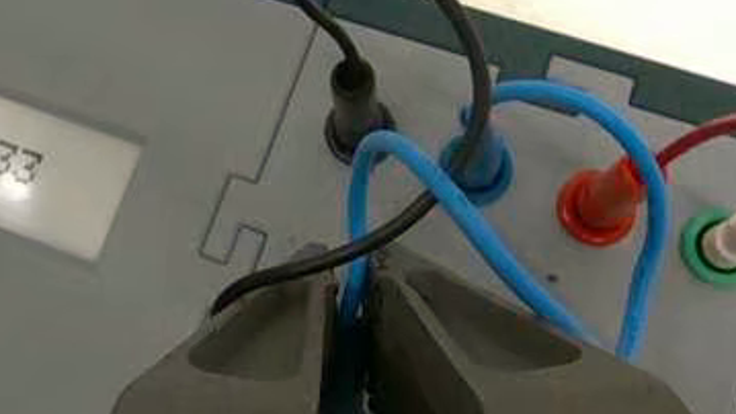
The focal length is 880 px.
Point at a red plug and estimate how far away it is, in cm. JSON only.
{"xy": [601, 191], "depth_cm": 15.5}
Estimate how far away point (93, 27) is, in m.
0.19
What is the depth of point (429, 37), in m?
0.18
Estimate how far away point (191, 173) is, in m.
0.17
